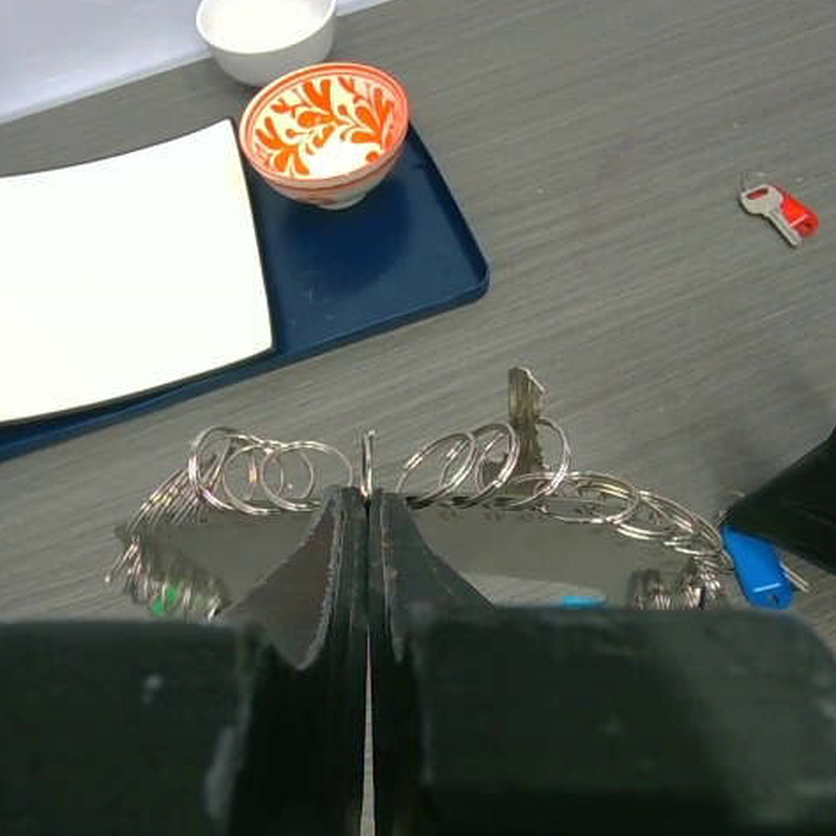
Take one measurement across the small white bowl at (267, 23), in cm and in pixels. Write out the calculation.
Actual span ≈ 10.1 cm
Edge pixels: (202, 37), (333, 37)
Apparent span = 333 - 202 = 131 px
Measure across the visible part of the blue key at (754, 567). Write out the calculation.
Actual span ≈ 2.2 cm
Edge pixels: (737, 575), (778, 558)
Apparent span = sqrt((778 - 737)^2 + (575 - 558)^2) = 44 px
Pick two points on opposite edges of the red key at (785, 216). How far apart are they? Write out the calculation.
Actual span ≈ 5.0 cm
Edge pixels: (748, 187), (810, 235)
Apparent span = sqrt((810 - 748)^2 + (235 - 187)^2) = 78 px
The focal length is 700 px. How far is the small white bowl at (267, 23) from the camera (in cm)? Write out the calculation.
Distance = focal length * actual span / apparent span = 700 * 10.1 / 131 = 54.0 cm
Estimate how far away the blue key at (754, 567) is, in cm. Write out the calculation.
Distance = focal length * actual span / apparent span = 700 * 2.2 / 44 = 35.0 cm
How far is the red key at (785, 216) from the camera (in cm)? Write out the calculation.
Distance = focal length * actual span / apparent span = 700 * 5.0 / 78 = 44.9 cm
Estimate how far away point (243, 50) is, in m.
0.51
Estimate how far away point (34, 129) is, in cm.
57.1
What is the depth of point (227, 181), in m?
0.49
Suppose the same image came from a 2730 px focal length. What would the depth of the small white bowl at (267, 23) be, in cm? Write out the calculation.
Distance = focal length * actual span / apparent span = 2730 * 10.1 / 131 = 210.5 cm
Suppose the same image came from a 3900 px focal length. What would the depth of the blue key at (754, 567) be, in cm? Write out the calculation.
Distance = focal length * actual span / apparent span = 3900 * 2.2 / 44 = 195.0 cm
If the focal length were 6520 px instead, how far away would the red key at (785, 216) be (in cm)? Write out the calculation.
Distance = focal length * actual span / apparent span = 6520 * 5.0 / 78 = 417.9 cm
